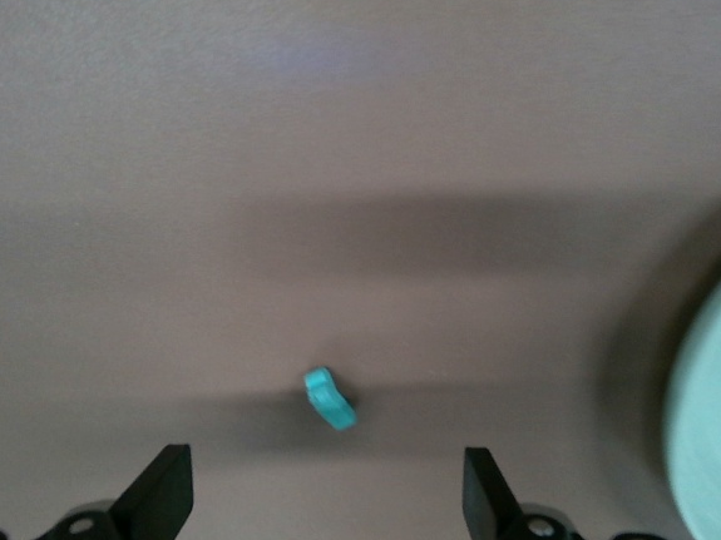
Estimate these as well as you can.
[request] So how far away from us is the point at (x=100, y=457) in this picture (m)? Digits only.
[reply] 0.204
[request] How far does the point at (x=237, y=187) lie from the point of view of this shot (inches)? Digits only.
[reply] 6.9
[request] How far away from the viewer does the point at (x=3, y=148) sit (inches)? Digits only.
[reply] 6.7
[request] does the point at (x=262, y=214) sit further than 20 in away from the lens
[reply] No
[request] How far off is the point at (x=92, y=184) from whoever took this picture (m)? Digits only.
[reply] 0.174
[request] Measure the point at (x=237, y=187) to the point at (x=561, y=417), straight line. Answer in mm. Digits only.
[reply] 161
